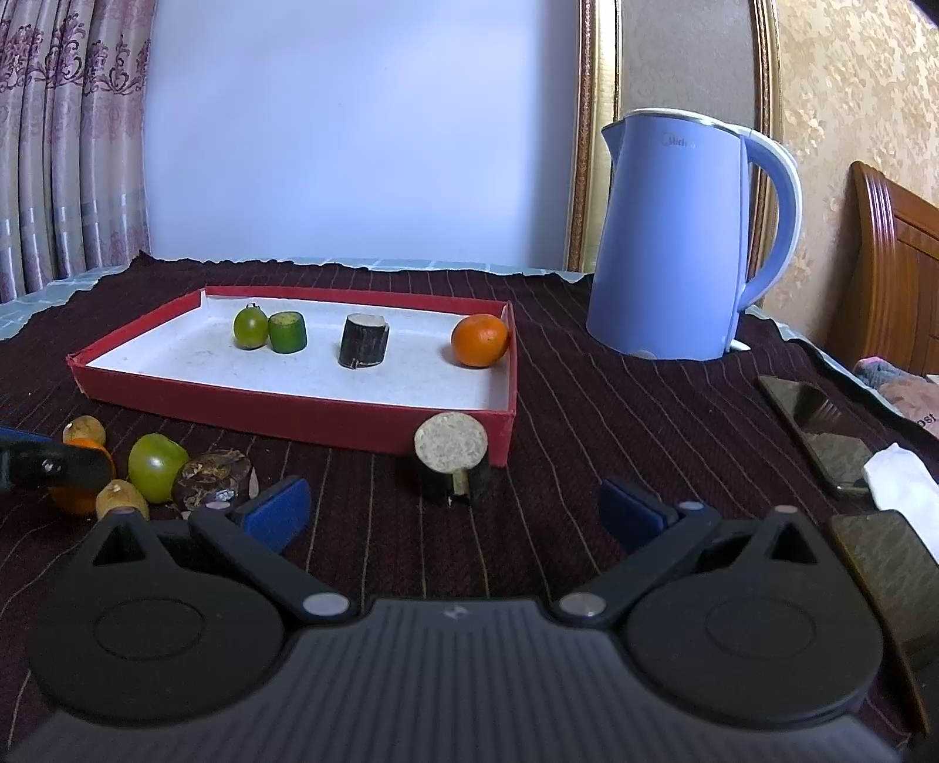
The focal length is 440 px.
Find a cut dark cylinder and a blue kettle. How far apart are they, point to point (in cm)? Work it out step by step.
Cut dark cylinder: pixel (363, 345), depth ≈ 30.6 cm
Blue kettle: pixel (673, 290), depth ≈ 34.0 cm
Difference across the image ≈ 25.9 cm
Depth difference = 34.0 - 30.6 = 3.4 cm
Total distance = √(difference across the image² + depth difference²) = √(25.9² + 3.4²) = 26.1 cm
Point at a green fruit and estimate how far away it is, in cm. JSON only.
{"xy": [154, 462], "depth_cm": 16.6}
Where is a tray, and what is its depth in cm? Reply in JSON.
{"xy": [174, 361], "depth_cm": 31.2}
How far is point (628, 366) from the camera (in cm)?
33.6
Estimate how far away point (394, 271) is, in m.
0.59
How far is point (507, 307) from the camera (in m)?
0.37
